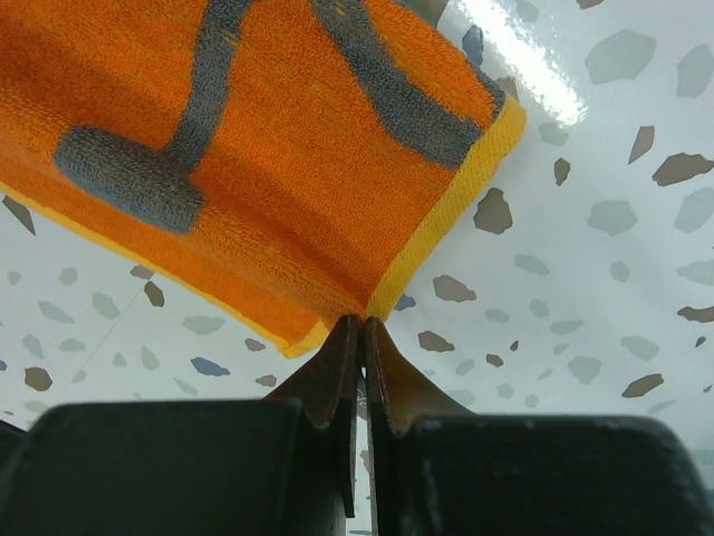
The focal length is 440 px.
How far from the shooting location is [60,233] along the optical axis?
0.185m

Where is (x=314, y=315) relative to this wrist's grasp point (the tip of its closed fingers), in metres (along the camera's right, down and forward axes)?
(-0.019, -0.002, 0.020)

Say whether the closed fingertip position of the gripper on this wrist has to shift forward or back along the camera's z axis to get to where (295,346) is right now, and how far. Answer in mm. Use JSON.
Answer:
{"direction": "forward", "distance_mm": 32}

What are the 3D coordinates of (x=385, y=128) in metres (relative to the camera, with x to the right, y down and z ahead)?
(0.006, -0.047, 0.142)

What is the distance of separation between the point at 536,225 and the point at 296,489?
160 mm

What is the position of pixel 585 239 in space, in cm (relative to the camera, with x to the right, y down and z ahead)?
(8.9, -1.4, 17.7)

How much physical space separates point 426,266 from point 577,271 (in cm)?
6.4

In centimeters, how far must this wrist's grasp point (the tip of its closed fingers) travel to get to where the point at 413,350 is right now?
6.9

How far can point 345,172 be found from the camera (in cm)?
14.9

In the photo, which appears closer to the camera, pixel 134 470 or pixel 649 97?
pixel 134 470

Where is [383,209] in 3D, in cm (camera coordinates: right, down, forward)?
(0.6, -2.3, 15.2)

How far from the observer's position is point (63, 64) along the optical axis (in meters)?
0.135

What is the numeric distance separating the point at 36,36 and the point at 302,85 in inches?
3.21

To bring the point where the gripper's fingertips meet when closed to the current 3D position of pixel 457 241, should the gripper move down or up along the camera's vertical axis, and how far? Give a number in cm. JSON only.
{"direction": "up", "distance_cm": 3.1}

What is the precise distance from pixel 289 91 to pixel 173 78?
37 millimetres

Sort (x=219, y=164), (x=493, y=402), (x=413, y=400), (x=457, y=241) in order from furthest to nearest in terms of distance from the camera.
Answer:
(x=493, y=402), (x=457, y=241), (x=219, y=164), (x=413, y=400)

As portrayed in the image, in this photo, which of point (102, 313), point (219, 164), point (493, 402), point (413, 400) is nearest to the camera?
point (413, 400)

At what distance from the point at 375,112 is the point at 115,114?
0.276 ft

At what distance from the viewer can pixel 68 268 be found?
0.194m

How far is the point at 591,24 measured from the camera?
0.137 metres

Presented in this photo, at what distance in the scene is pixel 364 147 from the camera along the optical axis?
0.479 feet

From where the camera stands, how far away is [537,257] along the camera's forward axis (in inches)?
7.15

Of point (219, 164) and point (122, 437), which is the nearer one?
point (122, 437)

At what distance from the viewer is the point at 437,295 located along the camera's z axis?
194 millimetres

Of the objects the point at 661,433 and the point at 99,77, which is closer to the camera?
the point at 661,433

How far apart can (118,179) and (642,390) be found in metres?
0.248

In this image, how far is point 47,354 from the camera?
8.76 inches
